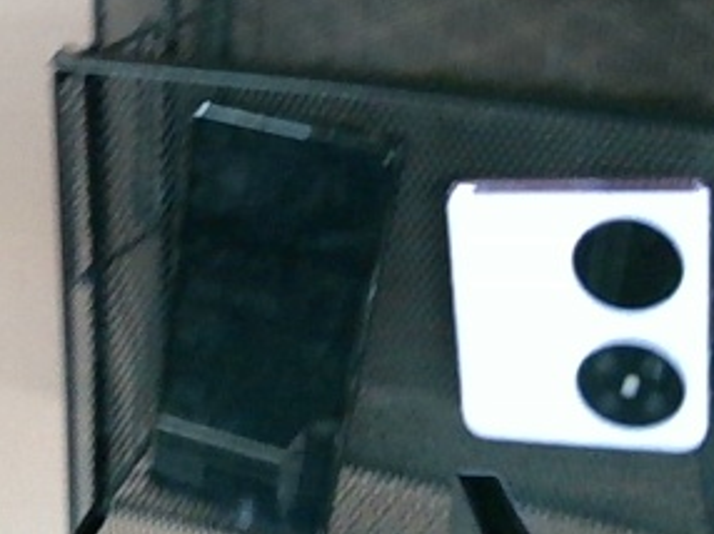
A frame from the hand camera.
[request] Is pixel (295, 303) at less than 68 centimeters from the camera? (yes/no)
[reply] Yes.
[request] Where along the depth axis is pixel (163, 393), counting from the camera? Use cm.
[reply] Looks like 36.2 centimeters.
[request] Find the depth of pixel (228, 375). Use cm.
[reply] 35.2 centimeters or so.
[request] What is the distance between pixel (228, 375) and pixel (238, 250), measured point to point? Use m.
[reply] They're about 0.049 meters apart.
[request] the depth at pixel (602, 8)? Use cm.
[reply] Maybe 40.8 centimeters.
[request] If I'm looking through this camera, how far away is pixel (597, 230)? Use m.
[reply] I'd estimate 0.295 meters.
